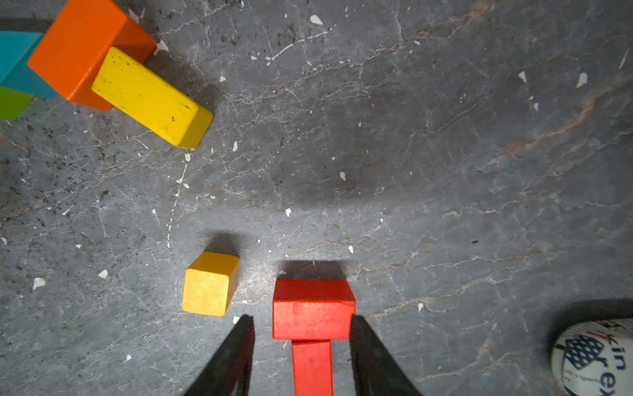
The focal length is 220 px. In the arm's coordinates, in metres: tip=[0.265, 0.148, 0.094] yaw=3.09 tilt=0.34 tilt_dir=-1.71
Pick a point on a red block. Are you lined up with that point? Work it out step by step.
Red block: at (313, 306)
Spot straight below the gripper: (305, 251)
Offset right in the image ≈ 0.005 m
Offset up in the image ≈ -0.028 m
Image right, in the arm's axes = (cos(yaw), sin(yaw)) = (cos(3.09), sin(3.09)) = (-0.999, 0.052)
Image up, in the arm's axes = (-sin(yaw), cos(yaw)) = (-0.052, -0.999)
Move = offset right * image right + offset up * image up = 0.005 * (-0.999, 0.052) + (-0.028) * (-0.052, -0.999) = (-0.004, 0.028) m
Target = tip + move = (0.265, 0.148) + (-0.004, 0.028) = (0.261, 0.176) m
Length of the move = sqrt((-0.004)^2 + 0.028^2) = 0.028 m
Lined up (within 0.02 m)? 0.028 >= 0.02, so no
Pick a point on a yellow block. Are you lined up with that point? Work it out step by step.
Yellow block: at (126, 84)
Spot straight below the gripper: (305, 251)
Offset right in the image ≈ -0.107 m
Offset up in the image ≈ 0.109 m
Image right, in the arm's axes = (cos(yaw), sin(yaw)) = (cos(3.09), sin(3.09)) = (-0.999, 0.052)
Image up, in the arm's axes = (-sin(yaw), cos(yaw)) = (-0.052, -0.999)
Move = offset right * image right + offset up * image up = -0.107 * (-0.999, 0.052) + 0.109 * (-0.052, -0.999) = (0.101, -0.114) m
Target = tip + move = (0.265, 0.148) + (0.101, -0.114) = (0.366, 0.034) m
Length of the move = sqrt(0.101^2 + (-0.114)^2) = 0.152 m
Lined up (within 0.02 m)? 0.152 >= 0.02, so no
